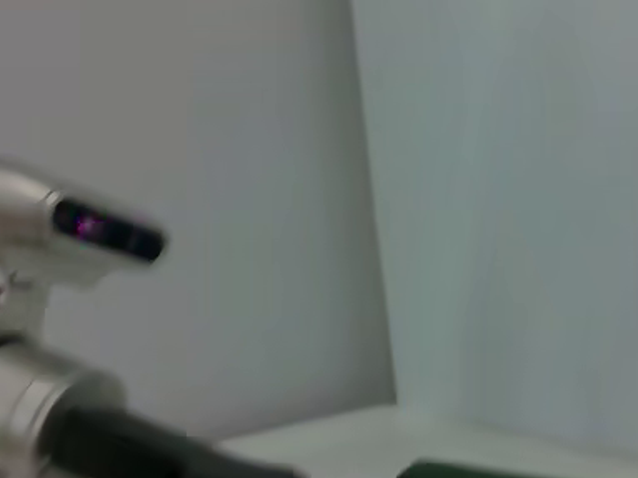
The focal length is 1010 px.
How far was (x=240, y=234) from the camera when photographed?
898 millimetres

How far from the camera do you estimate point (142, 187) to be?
2.796 ft

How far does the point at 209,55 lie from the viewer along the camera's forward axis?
884 mm

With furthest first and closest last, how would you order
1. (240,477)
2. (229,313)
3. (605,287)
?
(229,313)
(605,287)
(240,477)

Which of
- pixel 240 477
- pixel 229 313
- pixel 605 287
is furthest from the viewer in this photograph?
pixel 229 313

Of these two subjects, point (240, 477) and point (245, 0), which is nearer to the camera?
point (240, 477)

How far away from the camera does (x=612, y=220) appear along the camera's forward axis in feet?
2.202

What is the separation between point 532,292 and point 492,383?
102 mm

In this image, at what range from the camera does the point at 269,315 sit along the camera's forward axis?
91.2cm

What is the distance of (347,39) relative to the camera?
3.135 ft

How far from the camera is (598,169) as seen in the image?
67.7 centimetres

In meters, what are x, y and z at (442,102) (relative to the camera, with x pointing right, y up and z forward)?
(0.101, 0.112, 0.833)

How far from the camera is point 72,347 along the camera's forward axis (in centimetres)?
82.2

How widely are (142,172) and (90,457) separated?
472 mm

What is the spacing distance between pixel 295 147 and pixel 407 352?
21.4 centimetres

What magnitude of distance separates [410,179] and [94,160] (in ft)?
0.869

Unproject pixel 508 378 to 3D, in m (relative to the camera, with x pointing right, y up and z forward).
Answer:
(0.152, -0.112, 0.796)

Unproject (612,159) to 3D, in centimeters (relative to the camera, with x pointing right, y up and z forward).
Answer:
(19.5, 5.4, 66.5)

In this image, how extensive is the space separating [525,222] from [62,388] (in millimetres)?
434

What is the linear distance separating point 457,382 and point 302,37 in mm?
340

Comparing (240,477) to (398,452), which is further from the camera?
(398,452)

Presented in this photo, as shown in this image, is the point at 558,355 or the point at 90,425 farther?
the point at 558,355

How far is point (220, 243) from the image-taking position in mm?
888
